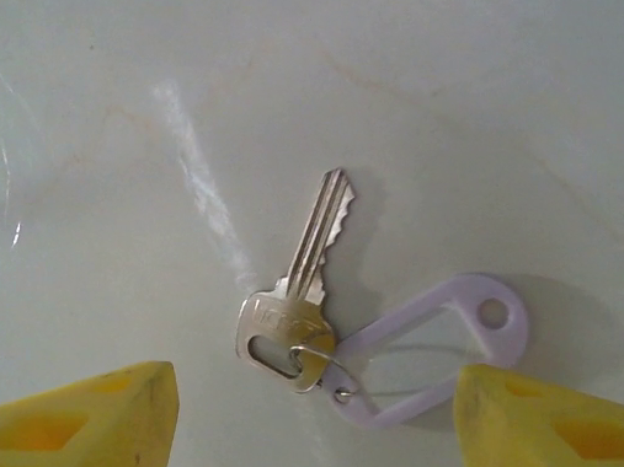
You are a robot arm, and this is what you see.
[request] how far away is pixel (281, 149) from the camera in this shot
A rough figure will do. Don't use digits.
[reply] four inches
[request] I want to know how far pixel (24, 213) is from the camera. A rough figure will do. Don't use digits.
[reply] five inches
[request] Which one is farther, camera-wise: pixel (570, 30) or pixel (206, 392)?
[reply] pixel (206, 392)
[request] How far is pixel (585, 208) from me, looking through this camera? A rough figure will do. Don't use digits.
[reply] four inches
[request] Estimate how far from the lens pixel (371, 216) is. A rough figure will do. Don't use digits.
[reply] four inches
